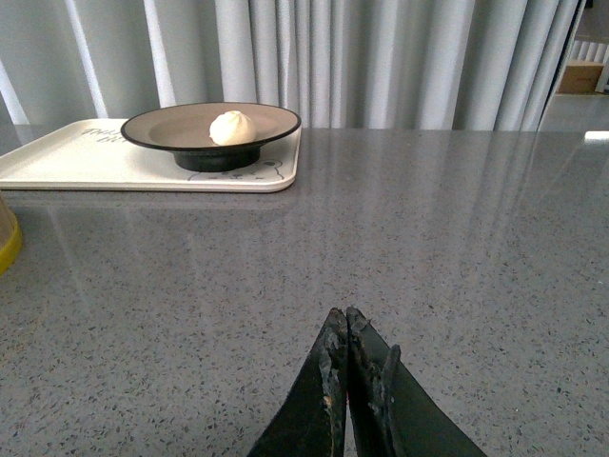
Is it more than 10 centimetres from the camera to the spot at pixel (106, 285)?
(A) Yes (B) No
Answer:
(A)
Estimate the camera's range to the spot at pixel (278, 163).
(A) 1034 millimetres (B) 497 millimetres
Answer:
(B)
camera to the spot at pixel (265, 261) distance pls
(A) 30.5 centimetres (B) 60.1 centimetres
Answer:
(A)
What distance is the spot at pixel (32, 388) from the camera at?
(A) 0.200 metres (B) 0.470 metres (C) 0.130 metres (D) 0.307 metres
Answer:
(A)
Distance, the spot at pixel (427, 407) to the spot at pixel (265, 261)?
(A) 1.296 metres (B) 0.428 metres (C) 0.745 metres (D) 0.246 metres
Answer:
(D)
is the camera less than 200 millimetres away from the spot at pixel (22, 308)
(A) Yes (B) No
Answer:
(B)
